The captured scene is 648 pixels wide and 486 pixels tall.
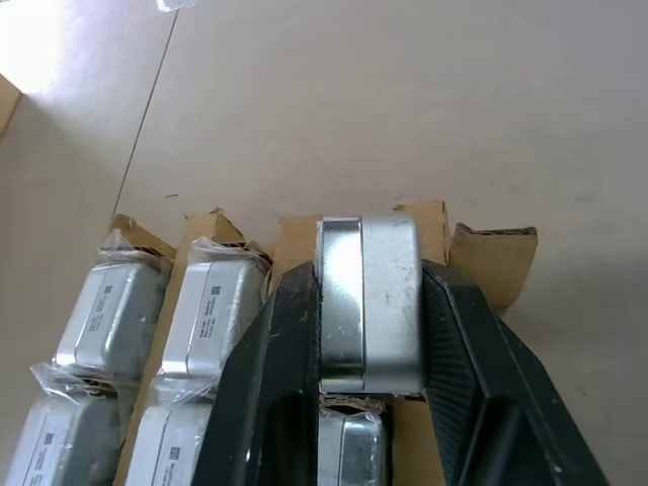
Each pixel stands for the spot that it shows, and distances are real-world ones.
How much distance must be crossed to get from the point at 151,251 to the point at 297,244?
0.061 meters

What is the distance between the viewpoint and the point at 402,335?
0.271 ft

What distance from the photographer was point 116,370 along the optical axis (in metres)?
0.137

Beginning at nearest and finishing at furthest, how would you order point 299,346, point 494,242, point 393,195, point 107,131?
point 299,346 < point 494,242 < point 393,195 < point 107,131

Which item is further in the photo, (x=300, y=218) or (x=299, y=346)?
(x=300, y=218)

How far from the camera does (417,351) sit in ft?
0.269

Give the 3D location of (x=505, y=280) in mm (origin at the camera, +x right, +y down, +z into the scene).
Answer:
(57, 11, 124)

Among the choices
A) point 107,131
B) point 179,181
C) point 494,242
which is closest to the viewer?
point 494,242

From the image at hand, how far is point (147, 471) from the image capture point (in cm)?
11.7

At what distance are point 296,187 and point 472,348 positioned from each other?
151 mm

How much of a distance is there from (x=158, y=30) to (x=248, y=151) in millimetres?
181

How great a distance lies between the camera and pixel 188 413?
0.120 meters

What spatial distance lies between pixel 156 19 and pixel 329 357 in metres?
0.356

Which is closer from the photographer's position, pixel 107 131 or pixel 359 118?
pixel 359 118

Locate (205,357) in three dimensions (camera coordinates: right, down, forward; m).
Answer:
(-0.037, 0.035, 0.125)

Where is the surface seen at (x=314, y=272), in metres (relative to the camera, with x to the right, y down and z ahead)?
(-0.002, 0.006, 0.093)

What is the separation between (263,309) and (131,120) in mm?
248

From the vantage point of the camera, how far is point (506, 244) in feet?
0.358

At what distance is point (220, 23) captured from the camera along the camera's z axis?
30.3cm

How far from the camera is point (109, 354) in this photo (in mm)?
137

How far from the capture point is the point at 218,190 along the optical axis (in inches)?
8.51

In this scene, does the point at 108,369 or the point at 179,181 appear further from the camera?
the point at 179,181

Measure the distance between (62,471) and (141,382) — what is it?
0.107ft
